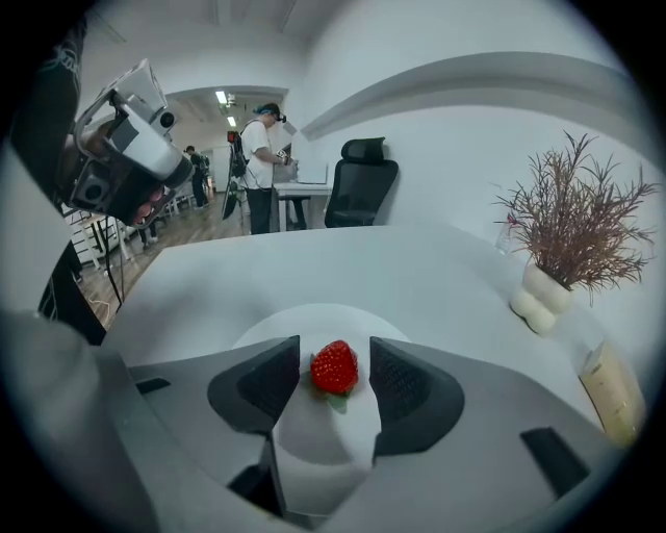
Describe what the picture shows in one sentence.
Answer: A gripper's two dark-padded jaws are on either side of a red strawberry above a white table, with a vase of dried plants to the right and an office chair and people in the background.
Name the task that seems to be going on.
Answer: picking up or placing a strawberry
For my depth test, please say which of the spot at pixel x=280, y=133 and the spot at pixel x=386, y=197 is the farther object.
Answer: The spot at pixel x=280, y=133 sits farther back.
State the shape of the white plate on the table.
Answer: round
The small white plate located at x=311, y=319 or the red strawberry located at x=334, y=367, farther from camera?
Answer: The small white plate, by depth.
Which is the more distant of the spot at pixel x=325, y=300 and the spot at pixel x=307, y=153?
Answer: The spot at pixel x=307, y=153.
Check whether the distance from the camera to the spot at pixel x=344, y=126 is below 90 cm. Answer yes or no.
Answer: No.
